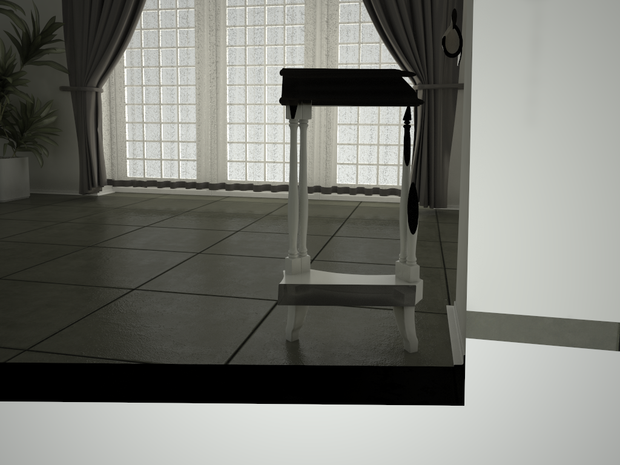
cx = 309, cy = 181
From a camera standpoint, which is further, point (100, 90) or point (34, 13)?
point (34, 13)

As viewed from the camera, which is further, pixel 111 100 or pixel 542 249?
pixel 111 100

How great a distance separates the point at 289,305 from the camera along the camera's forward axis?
145 centimetres

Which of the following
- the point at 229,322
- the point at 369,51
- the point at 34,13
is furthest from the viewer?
the point at 34,13

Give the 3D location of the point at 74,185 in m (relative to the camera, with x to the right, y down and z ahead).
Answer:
(-2.15, 0.03, 4.88)

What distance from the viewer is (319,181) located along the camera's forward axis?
4.39m

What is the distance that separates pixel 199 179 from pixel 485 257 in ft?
10.1

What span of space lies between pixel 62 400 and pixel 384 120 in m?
3.17

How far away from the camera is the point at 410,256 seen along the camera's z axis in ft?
4.86

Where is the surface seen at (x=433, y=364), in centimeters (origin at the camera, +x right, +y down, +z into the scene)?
(33, 49, 145)

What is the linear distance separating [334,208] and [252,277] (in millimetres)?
1971

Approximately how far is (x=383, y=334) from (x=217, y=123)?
3103 mm

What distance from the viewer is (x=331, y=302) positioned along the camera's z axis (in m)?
1.48

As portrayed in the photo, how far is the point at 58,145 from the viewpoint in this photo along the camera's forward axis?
487 centimetres

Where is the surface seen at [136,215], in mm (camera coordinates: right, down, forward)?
(-1232, 236, 3796)

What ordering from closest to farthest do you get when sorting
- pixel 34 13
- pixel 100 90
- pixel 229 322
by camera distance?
1. pixel 229 322
2. pixel 100 90
3. pixel 34 13

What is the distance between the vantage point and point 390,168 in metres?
4.21

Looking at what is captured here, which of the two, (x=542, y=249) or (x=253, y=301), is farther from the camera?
(x=253, y=301)

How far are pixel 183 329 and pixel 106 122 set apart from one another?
11.5 feet

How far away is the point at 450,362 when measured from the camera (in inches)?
57.5

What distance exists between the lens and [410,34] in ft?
12.5

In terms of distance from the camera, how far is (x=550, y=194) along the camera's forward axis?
5.85ft

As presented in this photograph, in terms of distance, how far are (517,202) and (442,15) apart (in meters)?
2.40
